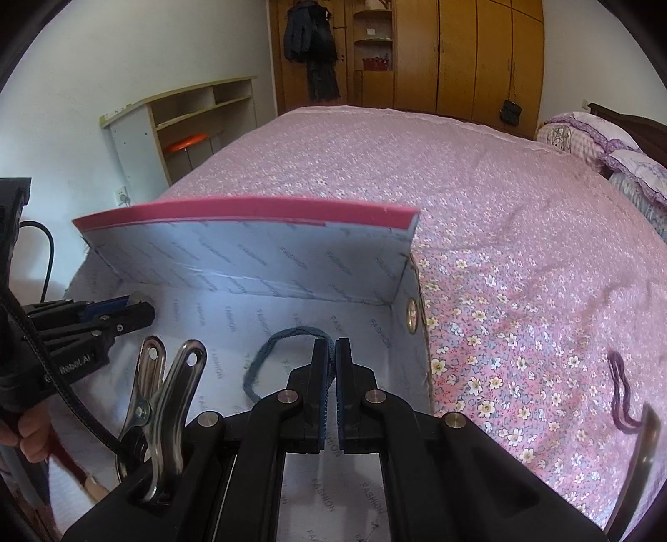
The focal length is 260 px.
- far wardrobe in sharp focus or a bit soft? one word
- Soft
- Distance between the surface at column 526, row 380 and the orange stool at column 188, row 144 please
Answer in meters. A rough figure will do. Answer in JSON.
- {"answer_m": 1.60}
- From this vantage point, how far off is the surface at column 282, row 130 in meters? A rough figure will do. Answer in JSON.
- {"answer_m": 0.64}
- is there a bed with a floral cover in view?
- yes, there is
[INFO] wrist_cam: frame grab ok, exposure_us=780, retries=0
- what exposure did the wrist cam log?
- 780 µs
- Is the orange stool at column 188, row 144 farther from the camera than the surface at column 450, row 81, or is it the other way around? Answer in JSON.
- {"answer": "surface at column 450, row 81"}
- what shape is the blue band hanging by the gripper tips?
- It's a curved loop.
